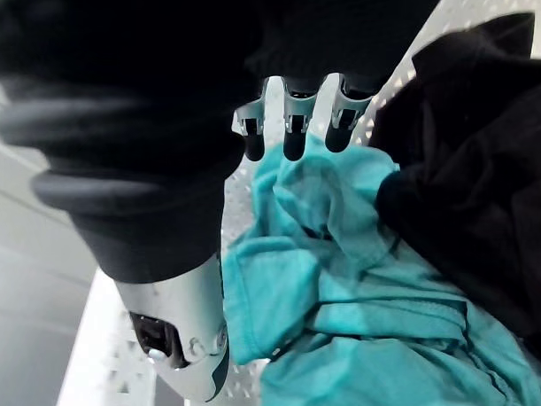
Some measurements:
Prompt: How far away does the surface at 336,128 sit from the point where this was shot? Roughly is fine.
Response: Approximately 146 mm.

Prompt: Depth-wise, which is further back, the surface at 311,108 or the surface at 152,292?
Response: Looks like the surface at 311,108.

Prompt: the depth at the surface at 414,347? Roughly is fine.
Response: 144 mm.

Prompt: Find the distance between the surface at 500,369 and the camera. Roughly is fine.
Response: About 134 mm from the camera.

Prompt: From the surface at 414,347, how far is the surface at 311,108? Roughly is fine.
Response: Estimated: 140 mm.

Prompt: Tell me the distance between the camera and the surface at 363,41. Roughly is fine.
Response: That's 63 mm.

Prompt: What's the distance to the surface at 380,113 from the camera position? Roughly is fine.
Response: 217 mm from the camera.

